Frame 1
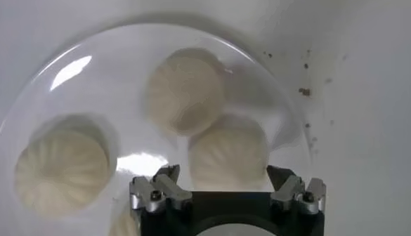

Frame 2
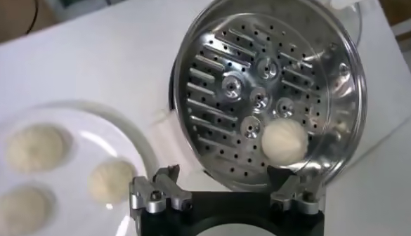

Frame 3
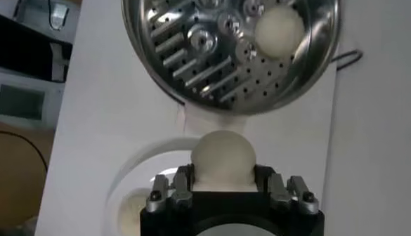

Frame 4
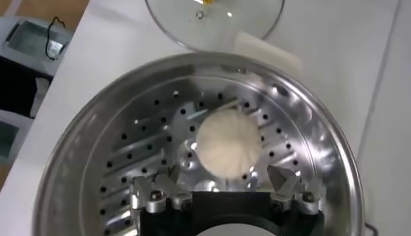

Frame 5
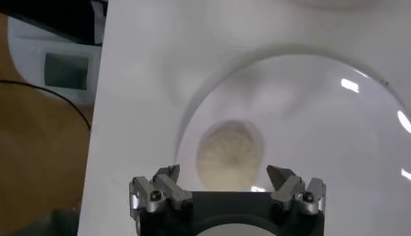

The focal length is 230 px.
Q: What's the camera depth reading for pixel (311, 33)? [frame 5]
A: 31.9 cm
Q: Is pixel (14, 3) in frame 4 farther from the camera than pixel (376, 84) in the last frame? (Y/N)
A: Y
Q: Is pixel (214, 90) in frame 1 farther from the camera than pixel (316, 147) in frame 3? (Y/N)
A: N
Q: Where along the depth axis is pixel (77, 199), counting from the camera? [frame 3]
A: 47.7 cm
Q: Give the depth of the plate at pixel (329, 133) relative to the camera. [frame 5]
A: 30.4 cm
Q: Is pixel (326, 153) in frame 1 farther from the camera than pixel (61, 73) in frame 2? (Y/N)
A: N
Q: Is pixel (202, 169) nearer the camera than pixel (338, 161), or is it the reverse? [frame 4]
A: pixel (338, 161)
